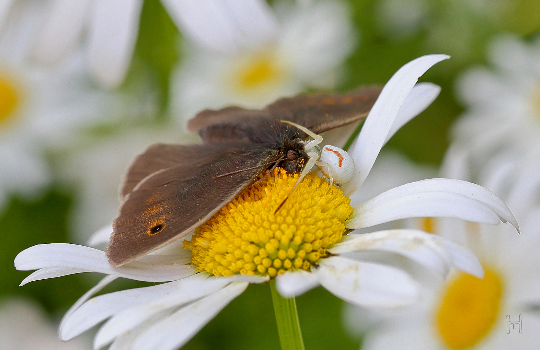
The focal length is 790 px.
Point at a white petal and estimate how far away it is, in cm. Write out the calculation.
Location: (102, 264)
Edge pixels: (17, 254), (194, 272)
Apparent size = √((194 − 17)² + (272 − 254)²) = 178 px
Actual size ≈ 1.8 cm
Depth = focal length × actual size / apparent size = 790 × 1.8 / 178 = 8.0 cm
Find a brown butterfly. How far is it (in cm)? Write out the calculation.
Location: (218, 167)
Edge pixels: (106, 249), (374, 87)
Apparent size = √((374 − 106)² + (249 − 87)²) = 313 px
Actual size ≈ 3.5 cm
Depth = focal length × actual size / apparent size = 790 × 3.5 / 313 = 8.8 cm
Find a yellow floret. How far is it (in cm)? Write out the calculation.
Location: (272, 230)
Edge pixels: (191, 259), (349, 201)
Apparent size = √((349 − 191)² + (259 − 201)²) = 168 px
Actual size ≈ 1.7 cm
Depth = focal length × actual size / apparent size = 790 × 1.7 / 168 = 8.0 cm
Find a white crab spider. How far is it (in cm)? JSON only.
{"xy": [327, 160], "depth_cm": 8.3}
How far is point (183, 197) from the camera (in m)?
0.084
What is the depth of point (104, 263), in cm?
8.0
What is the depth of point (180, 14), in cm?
9.9
